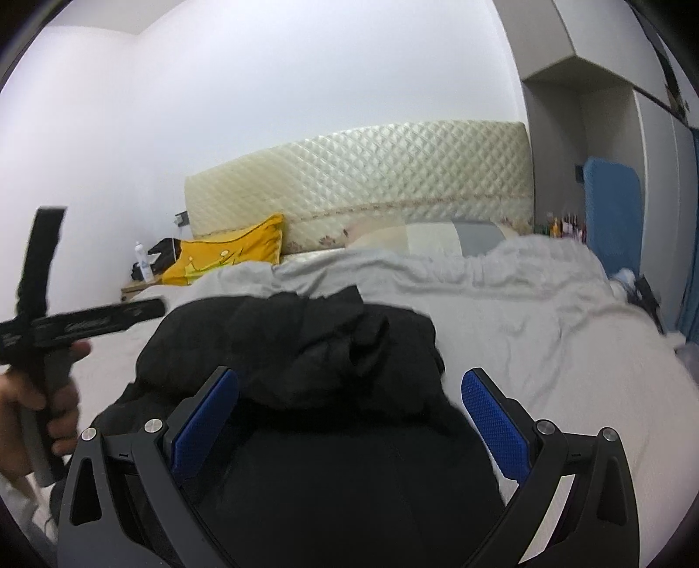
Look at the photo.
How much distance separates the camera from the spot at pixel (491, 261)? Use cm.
64
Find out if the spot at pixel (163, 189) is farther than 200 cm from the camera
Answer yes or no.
No.
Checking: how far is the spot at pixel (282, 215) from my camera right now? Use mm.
1173
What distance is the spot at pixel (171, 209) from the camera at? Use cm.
137
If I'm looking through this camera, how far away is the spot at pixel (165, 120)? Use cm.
111
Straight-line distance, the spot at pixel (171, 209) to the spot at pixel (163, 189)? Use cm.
15
